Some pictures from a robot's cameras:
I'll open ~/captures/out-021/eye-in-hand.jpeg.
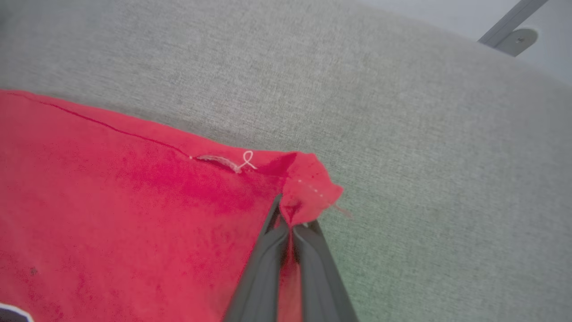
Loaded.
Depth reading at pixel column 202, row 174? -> roughly 0.134 m
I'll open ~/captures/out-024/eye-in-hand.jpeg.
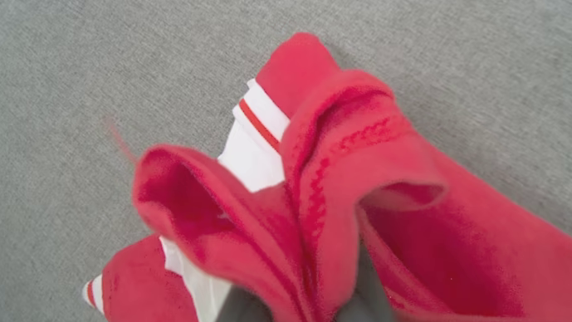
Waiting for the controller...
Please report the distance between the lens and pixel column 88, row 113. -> roughly 0.226 m
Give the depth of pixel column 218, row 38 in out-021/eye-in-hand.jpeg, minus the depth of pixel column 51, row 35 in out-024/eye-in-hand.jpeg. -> -0.075 m
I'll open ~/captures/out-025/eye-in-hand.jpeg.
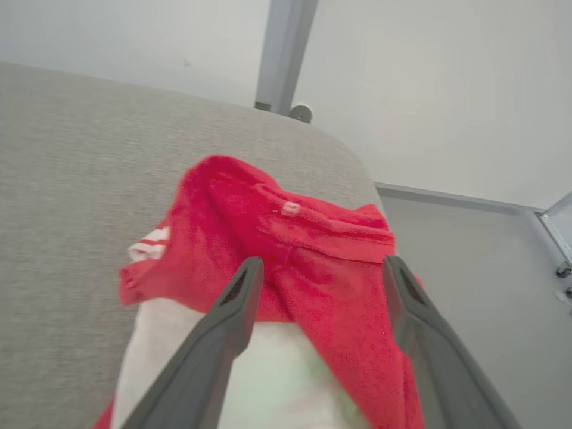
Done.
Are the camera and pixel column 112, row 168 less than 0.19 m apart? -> no
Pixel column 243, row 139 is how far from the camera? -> roughly 0.330 m
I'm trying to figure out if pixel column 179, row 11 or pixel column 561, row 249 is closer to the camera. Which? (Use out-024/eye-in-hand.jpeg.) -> pixel column 561, row 249
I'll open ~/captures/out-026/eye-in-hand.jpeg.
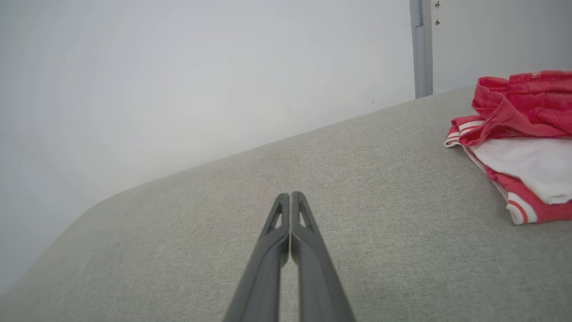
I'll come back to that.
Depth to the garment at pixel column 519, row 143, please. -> roughly 0.218 m
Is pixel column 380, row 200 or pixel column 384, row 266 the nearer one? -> pixel column 384, row 266
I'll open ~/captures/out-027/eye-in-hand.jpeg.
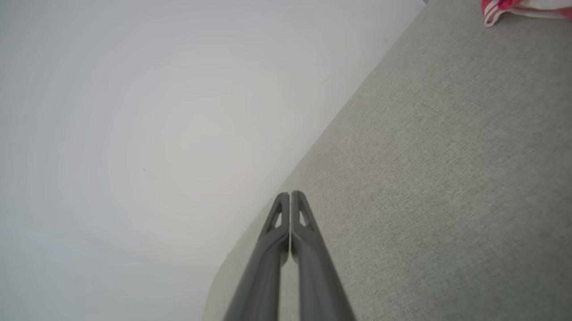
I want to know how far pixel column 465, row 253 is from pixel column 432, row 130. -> roughly 0.108 m
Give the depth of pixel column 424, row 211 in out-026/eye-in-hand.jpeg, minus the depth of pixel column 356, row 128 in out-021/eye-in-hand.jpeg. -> 0.056 m
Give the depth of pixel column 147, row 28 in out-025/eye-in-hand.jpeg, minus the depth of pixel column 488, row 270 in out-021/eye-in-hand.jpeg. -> 0.262 m
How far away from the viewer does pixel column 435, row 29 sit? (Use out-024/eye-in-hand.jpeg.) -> roughly 0.189 m
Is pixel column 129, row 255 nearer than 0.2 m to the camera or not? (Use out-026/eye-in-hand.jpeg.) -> no
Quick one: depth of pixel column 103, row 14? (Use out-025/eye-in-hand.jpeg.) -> roughly 0.387 m
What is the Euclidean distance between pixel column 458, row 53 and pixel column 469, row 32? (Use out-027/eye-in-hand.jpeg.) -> roughly 0.026 m
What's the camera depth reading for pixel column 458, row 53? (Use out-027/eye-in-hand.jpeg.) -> roughly 0.218 m
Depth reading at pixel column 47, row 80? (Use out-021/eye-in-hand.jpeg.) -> roughly 0.151 m
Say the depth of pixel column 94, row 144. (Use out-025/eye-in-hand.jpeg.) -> roughly 0.270 m
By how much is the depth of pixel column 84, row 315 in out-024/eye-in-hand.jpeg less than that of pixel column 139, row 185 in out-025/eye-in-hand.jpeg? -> 0.038 m
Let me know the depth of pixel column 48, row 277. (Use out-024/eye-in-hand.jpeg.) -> roughly 0.225 m
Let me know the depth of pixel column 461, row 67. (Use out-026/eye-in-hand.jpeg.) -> roughly 0.562 m
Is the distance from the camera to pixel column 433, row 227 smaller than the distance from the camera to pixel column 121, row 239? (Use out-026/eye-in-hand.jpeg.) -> yes
